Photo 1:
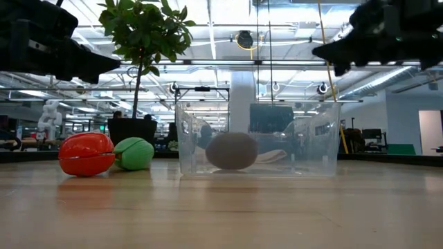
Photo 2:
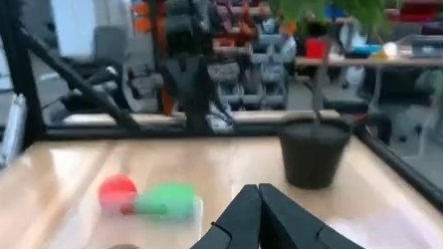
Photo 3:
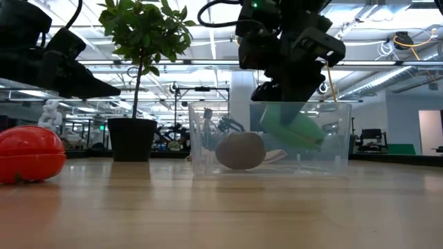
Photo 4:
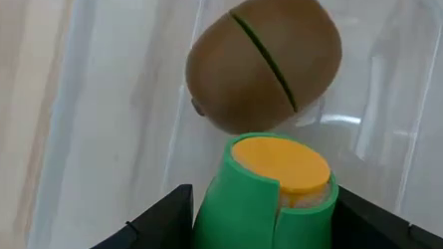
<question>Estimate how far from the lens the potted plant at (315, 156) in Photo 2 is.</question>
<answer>0.48 m</answer>
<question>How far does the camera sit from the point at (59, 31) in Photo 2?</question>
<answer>4.59 m</answer>
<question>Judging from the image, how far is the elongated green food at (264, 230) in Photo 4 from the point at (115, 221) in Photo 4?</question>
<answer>0.13 m</answer>
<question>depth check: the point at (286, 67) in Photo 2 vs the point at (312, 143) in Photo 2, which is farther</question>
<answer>The point at (286, 67) in Photo 2</answer>
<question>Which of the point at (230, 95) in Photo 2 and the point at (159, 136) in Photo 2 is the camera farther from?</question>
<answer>The point at (230, 95) in Photo 2</answer>
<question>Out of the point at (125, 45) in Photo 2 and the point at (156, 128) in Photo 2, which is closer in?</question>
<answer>The point at (156, 128) in Photo 2</answer>
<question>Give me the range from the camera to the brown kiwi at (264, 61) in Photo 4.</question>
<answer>0.12 m</answer>
